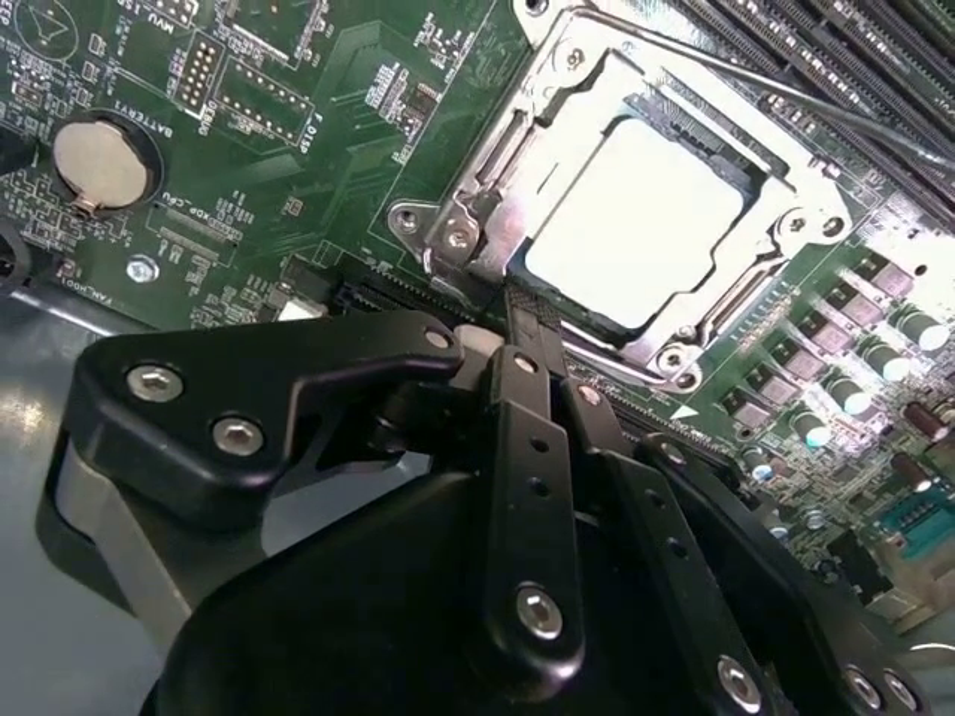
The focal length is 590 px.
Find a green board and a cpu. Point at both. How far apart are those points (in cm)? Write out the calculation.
Green board: at (342, 103), depth ≈ 13.5 cm
Cpu: at (636, 225), depth ≈ 14.4 cm
Gap across the image ≈ 7.5 cm
Depth gap = 14.4 - 13.5 = 0.9 cm
Distance = √(gap across the image² + depth gap²) = √(7.5² + 0.9²) = 7.6 cm
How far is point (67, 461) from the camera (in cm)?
7.2
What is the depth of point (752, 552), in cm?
10.1
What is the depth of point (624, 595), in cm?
8.2
